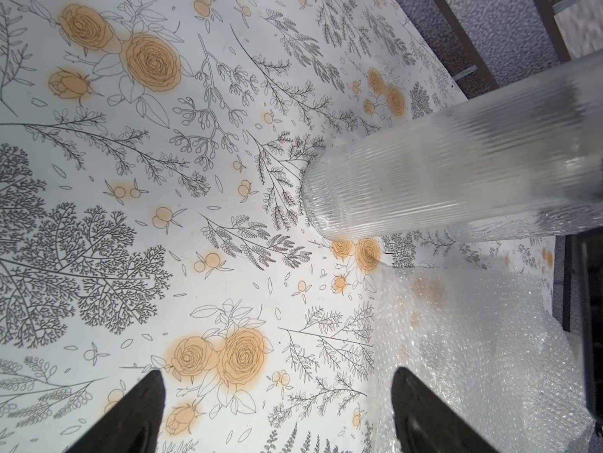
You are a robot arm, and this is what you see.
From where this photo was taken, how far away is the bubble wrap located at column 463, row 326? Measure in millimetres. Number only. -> 394
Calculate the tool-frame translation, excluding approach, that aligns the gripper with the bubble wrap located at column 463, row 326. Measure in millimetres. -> right by 285 / down by 209
